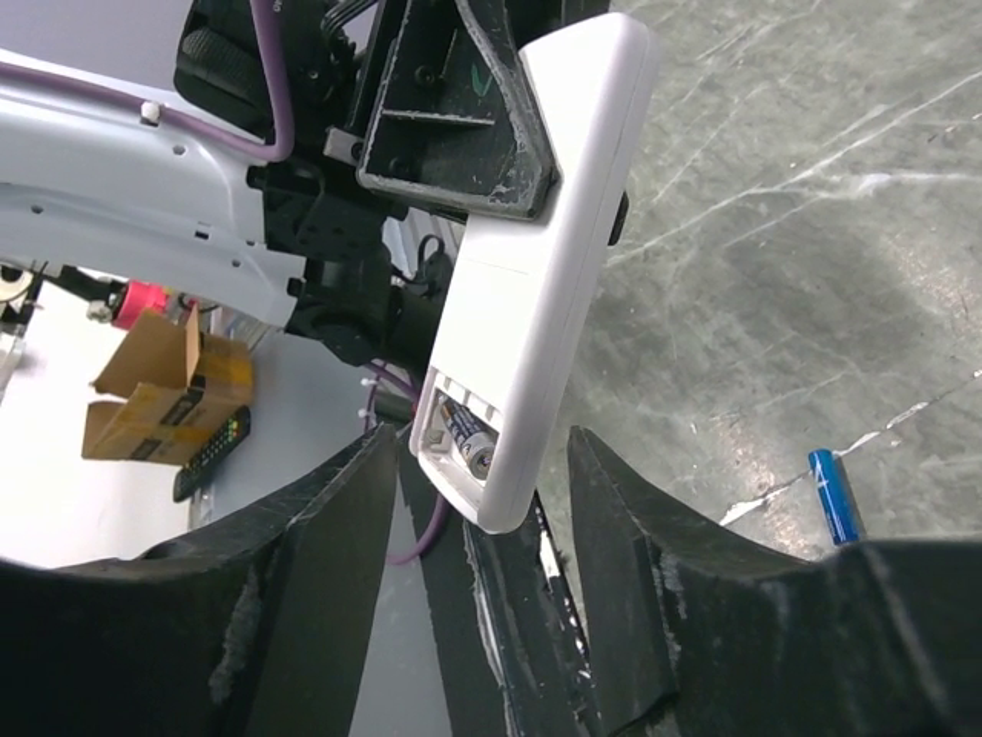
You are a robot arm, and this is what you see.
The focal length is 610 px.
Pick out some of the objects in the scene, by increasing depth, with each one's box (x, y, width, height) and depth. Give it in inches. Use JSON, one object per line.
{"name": "blue battery", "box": [809, 448, 50, 97], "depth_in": 10.6}
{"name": "black remote control", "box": [173, 407, 77, 95], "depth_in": 32.0}
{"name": "cardboard box", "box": [83, 310, 170, 155], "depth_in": 34.6}

